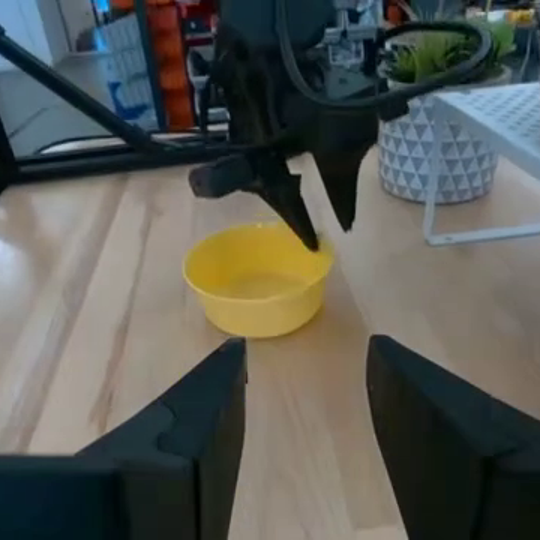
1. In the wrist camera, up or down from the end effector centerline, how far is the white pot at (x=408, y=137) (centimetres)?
Up 1.1 centimeters.
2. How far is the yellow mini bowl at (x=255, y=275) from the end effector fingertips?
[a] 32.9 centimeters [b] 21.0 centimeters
a
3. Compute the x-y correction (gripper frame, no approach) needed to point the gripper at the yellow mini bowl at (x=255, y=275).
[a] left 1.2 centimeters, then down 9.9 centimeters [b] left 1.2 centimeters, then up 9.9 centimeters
a
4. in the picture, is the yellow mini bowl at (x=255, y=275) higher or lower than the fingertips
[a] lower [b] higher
b
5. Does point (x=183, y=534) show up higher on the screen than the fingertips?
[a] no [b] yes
a
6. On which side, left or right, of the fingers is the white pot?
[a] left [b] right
b
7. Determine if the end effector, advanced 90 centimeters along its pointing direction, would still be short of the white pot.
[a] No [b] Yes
a
